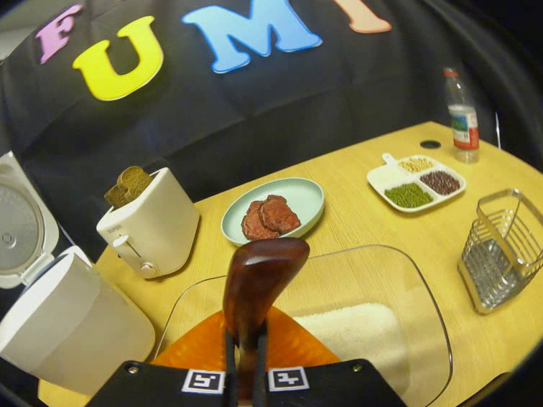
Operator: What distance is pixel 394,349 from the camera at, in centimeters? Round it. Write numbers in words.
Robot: fifteen centimetres
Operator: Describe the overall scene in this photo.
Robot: A light wooden table stands in front of a black cloth backdrop with large colourful letters on it. On the table are kitchen items, including a toaster with bread, a pale dish of dark red meat-like pieces, a divided dish of beans or grains, a wire basket and a clear tray. Part of a gripper is visible at the bottom of the view.
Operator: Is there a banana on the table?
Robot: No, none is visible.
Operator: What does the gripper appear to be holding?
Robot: It appears to be holding an object with a glossy dark reddish-brown handle.
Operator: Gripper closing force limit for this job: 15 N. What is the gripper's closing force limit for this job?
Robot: 15 N
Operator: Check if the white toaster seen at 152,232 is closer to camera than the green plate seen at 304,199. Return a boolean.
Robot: true
